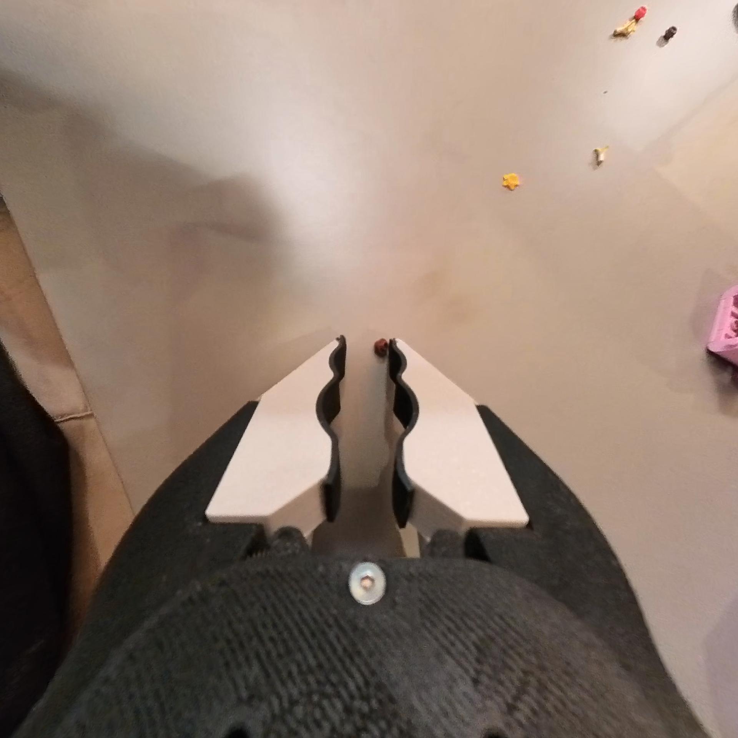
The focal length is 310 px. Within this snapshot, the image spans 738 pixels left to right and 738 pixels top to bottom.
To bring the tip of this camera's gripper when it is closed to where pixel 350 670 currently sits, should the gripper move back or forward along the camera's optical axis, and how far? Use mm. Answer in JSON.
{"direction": "back", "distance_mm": 111}

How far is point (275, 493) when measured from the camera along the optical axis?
68 millimetres

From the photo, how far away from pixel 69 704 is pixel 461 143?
0.839 ft

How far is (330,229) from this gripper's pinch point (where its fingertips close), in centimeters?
6.7

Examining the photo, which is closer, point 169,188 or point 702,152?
point 169,188

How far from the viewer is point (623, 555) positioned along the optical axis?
0.15 m

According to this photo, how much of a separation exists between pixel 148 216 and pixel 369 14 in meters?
0.19

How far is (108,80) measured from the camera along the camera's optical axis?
167 mm

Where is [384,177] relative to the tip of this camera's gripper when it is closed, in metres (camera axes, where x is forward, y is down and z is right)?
(0.026, -0.096, 0.009)

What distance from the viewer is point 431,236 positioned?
0.577ft

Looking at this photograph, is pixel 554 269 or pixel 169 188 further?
pixel 554 269

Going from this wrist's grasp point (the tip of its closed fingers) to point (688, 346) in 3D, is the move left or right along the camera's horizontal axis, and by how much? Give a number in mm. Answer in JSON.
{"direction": "right", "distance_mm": 190}

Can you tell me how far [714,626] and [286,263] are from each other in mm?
282

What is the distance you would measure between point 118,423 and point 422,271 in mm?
164

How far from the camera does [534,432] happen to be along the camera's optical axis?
162mm

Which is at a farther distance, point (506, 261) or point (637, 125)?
point (637, 125)

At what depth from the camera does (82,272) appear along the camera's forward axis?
147 millimetres

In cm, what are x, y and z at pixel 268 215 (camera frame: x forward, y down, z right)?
(16.5, -8.2, -5.4)

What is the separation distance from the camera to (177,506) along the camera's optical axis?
65mm

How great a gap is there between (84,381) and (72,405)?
4.2 centimetres

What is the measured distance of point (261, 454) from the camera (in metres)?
0.08

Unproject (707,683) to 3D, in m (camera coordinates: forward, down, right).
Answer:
(0.148, 0.150, 0.162)

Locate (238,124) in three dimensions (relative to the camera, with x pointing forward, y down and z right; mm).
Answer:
(172, -136, -73)

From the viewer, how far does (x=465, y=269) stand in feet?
0.57

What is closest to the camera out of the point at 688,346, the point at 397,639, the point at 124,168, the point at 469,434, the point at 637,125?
the point at 397,639

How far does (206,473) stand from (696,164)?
13.42 inches

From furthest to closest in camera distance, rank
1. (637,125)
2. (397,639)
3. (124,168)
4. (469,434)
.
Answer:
(637,125) > (124,168) > (469,434) > (397,639)
